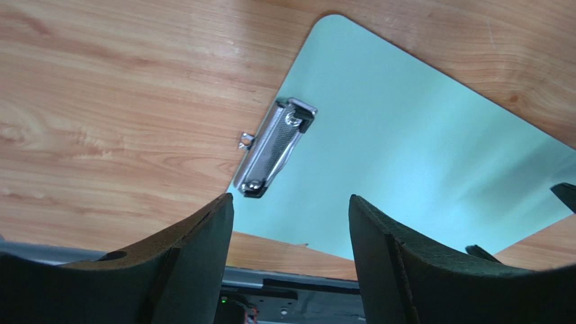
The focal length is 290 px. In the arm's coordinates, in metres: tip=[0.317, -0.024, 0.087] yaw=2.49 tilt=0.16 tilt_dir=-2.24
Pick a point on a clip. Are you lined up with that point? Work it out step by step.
Clip: at (274, 145)
Going straight down, the gripper lands at: (291, 119)
Gap right in the picture ≈ -0.013 m
Gap up in the picture ≈ -0.024 m
Picture right, in the arm's axes = (cos(yaw), sin(yaw)) = (cos(2.49), sin(2.49)) = (-0.795, 0.606)
Picture up, in the arm's axes = (-sin(yaw), cos(yaw)) = (-0.606, -0.795)
Move = gap right × picture right + gap up × picture up = -0.013 × (-0.795, 0.606) + (-0.024) × (-0.606, -0.795) = (0.025, 0.011) m
Target = tip + move = (0.317, -0.024) + (0.025, 0.011) = (0.342, -0.013) m
Length of the move = √(0.025² + 0.011²) = 0.027 m
Lined up (within 0.02 m)? 0.027 ≥ 0.02, so no
